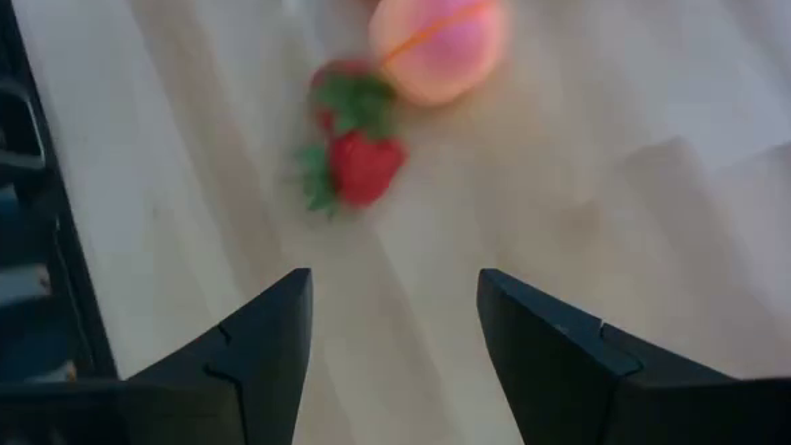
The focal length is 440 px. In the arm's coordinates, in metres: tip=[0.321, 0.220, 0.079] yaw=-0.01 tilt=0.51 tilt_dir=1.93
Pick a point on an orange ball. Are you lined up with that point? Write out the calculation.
Orange ball: at (440, 24)
Spot straight below the gripper: (427, 276)
Gap right in the image ≈ 0.009 m
Gap up in the image ≈ 0.091 m
Image right, in the arm's axes = (cos(yaw), sin(yaw)) = (cos(-0.01), sin(-0.01)) = (1.000, -0.010)
Image up, in the arm's axes = (-sin(yaw), cos(yaw)) = (0.010, 1.000)
Move = gap right × image right + gap up × image up = 0.009 × (1.000, -0.010) + 0.091 × (0.010, 1.000) = (0.010, 0.091) m
Target = tip + move = (0.321, 0.220) + (0.010, 0.091) = (0.331, 0.311) m
Distance to move = √(0.010² + 0.091²) = 0.092 m
Lined up (within 0.02 m)? 0.092 ≥ 0.02, so no
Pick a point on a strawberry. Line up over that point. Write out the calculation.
Strawberry: at (350, 94)
Spot straight below the gripper: (427, 276)
Gap right in the image ≈ -0.027 m
Gap up in the image ≈ 0.073 m
Image right, in the arm's axes = (cos(yaw), sin(yaw)) = (cos(-0.01), sin(-0.01)) = (1.000, -0.010)
Image up, in the arm's axes = (-sin(yaw), cos(yaw)) = (0.010, 1.000)
Move = gap right × image right + gap up × image up = -0.027 × (1.000, -0.010) + 0.073 × (0.010, 1.000) = (-0.026, 0.073) m
Target = tip + move = (0.321, 0.220) + (-0.026, 0.073) = (0.295, 0.293) m
Distance to move = √((-0.026)² + 0.073²) = 0.077 m
Lined up to begin with (within 0.02 m)? 0.077 ≥ 0.02, so no
